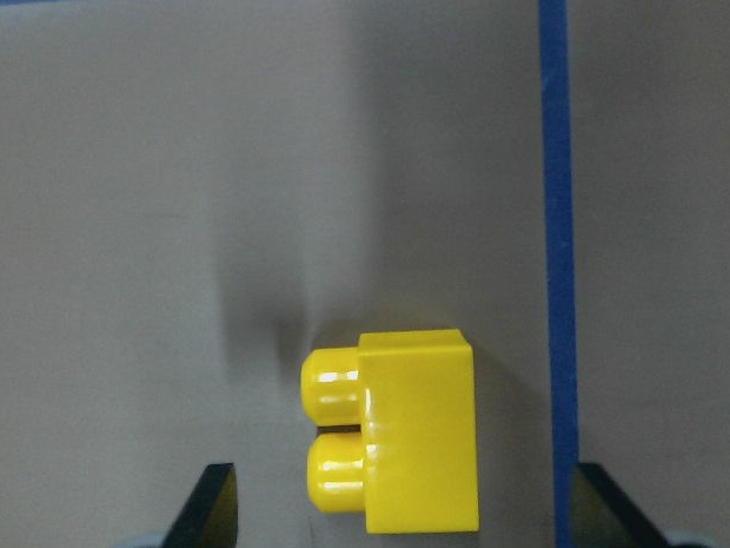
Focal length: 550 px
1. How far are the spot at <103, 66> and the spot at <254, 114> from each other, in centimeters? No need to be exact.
Roughly 6 cm.
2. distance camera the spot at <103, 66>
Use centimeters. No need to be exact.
Roughly 20 cm.
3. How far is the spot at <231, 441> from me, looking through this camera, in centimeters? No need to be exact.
Roughly 21 cm.
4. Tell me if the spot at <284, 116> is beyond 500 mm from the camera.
No.
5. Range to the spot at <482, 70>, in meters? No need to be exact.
Roughly 0.20 m.
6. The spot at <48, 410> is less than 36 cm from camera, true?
Yes.
